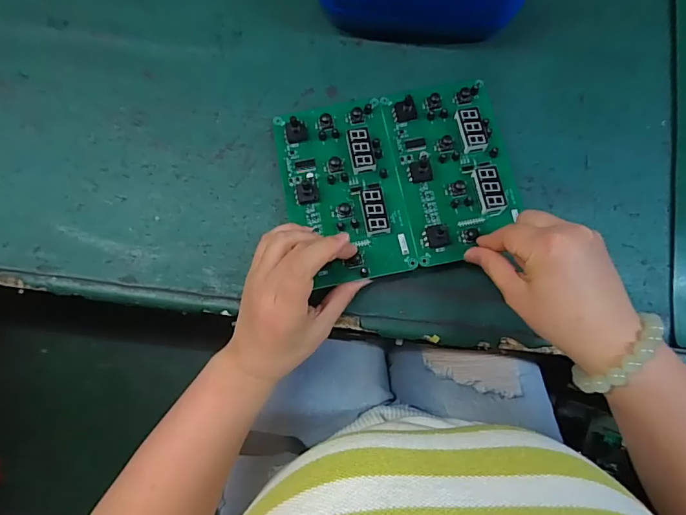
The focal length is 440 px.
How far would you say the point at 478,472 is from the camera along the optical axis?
0.769 ft

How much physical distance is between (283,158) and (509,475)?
0.302 m

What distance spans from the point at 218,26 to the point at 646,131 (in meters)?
0.424

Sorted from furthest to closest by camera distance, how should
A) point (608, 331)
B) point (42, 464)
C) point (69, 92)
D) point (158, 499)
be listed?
point (42, 464), point (69, 92), point (158, 499), point (608, 331)

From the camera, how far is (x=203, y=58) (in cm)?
43.2

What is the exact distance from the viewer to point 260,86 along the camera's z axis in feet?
1.391

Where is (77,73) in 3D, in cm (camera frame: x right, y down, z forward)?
(-25.2, -17.5, 43.1)

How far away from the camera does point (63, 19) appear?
1.430 ft

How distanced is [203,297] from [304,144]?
0.165 m

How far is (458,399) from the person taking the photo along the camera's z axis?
0.458 m

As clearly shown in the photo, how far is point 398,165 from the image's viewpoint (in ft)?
1.294

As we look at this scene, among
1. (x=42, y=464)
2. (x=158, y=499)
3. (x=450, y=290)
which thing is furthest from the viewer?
(x=42, y=464)

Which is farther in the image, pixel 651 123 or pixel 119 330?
pixel 119 330

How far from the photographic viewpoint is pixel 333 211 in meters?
0.387

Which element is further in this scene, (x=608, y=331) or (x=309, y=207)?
(x=309, y=207)

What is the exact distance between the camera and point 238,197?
41.1 centimetres

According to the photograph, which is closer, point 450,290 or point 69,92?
point 450,290

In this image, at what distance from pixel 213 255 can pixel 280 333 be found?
0.401ft

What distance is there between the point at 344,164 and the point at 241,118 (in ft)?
0.365

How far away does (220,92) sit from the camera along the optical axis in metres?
0.426

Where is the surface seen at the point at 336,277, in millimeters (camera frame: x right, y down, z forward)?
(-5, 17, 372)

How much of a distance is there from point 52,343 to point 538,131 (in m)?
1.114

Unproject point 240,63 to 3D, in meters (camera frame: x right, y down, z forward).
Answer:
(-0.098, -0.186, 0.429)
